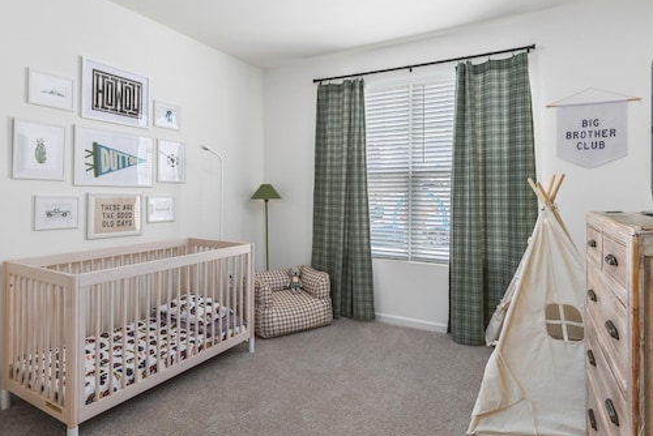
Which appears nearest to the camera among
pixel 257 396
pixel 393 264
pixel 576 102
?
pixel 257 396

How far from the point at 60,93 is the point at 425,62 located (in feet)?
8.78

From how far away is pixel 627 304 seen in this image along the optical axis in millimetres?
1066

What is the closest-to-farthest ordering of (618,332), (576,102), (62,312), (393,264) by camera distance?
(618,332), (62,312), (576,102), (393,264)

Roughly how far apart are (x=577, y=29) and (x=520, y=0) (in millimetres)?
499

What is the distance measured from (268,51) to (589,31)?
2.53m

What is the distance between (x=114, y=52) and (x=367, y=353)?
2.77 meters

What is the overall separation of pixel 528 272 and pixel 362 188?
174cm

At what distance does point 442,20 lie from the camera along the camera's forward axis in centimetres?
291

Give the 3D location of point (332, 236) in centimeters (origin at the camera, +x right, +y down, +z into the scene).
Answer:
(5, 17, 369)

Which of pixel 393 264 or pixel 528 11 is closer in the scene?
pixel 528 11

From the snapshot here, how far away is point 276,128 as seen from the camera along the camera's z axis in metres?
4.08

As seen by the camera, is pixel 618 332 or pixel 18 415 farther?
pixel 18 415

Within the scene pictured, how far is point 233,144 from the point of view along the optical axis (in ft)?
12.4

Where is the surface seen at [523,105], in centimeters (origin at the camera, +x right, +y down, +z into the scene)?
(144, -83, 288)

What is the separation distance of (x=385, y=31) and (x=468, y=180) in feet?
4.48

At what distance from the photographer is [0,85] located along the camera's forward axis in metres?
2.11

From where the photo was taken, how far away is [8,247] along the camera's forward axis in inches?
86.6

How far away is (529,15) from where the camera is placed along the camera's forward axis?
2.85 m

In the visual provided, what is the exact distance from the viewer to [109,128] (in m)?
2.69

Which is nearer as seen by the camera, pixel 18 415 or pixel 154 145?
pixel 18 415

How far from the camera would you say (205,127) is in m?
3.46

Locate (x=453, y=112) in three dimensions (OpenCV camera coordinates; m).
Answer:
(1.04, -0.86, 3.21)
